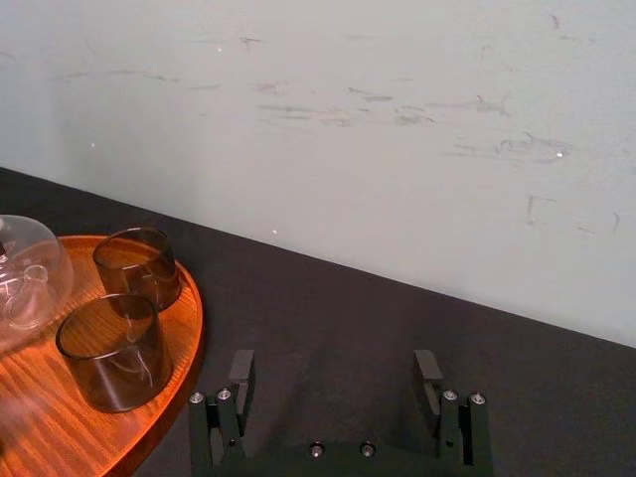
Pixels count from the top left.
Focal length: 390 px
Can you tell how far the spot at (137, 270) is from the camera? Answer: About 13 in
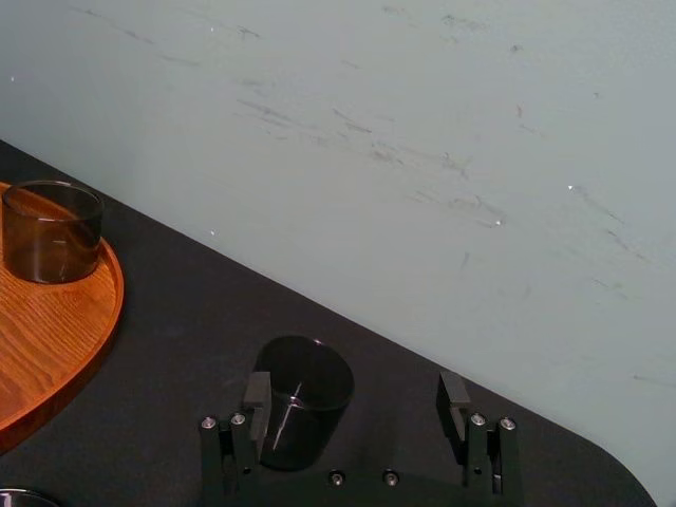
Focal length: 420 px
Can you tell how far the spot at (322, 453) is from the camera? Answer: About 11 in
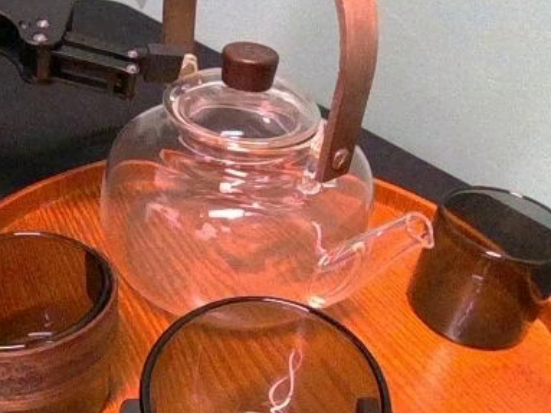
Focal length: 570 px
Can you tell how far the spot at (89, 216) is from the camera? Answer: About 14 in
